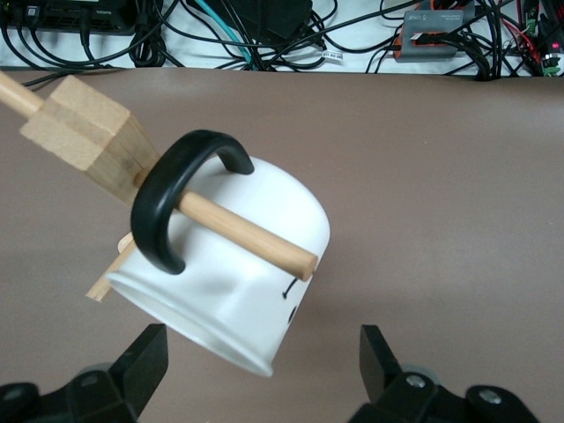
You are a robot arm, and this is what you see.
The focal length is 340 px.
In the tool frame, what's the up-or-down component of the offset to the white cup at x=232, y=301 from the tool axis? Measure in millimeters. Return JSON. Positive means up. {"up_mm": 29}
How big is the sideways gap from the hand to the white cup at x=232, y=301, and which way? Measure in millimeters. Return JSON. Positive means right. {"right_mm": -11}
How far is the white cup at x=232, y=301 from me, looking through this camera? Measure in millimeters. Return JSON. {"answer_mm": 139}
